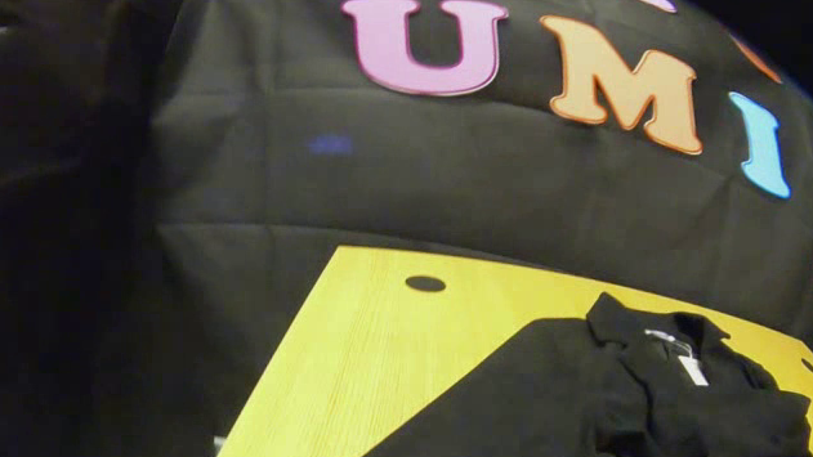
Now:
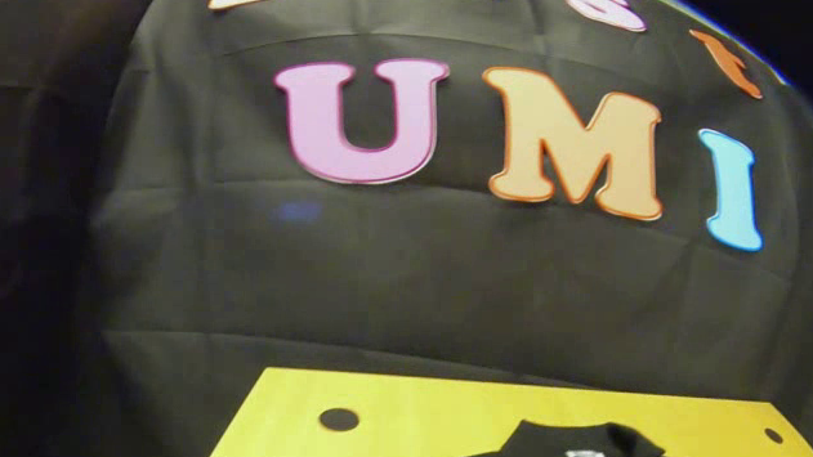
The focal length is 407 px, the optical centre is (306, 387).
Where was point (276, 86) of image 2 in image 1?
[342, 12]
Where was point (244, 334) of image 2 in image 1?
[306, 225]
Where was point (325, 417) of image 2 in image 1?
[411, 281]
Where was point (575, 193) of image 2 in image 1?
[626, 121]
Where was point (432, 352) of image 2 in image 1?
[494, 252]
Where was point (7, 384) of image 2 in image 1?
[66, 258]
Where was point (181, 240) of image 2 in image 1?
[244, 138]
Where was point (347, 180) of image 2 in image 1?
[414, 91]
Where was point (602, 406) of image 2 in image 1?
[656, 308]
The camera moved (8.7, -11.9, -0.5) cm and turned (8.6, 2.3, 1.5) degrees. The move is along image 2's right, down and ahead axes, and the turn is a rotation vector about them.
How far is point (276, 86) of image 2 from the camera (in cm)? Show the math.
In image 1: (342, 12)
Lens distortion: too large to triangulate
Estimated depth ≈ 54.6 cm
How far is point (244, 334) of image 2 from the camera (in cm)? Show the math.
In image 1: (306, 225)
Lens distortion: too large to triangulate
Estimated depth ≈ 81.5 cm
